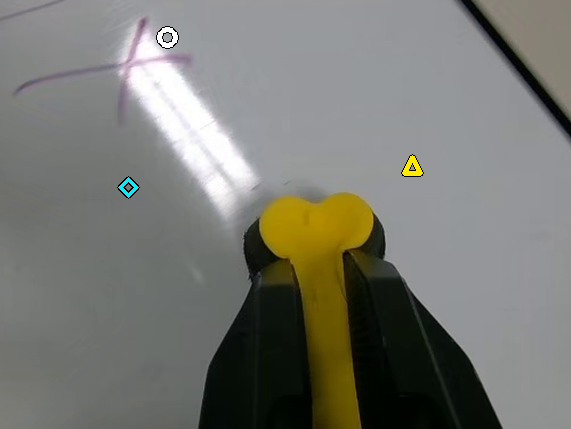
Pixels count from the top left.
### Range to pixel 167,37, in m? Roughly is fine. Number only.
0.14

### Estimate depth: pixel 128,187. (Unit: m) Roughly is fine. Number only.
0.13

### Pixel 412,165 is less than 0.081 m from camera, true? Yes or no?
No.

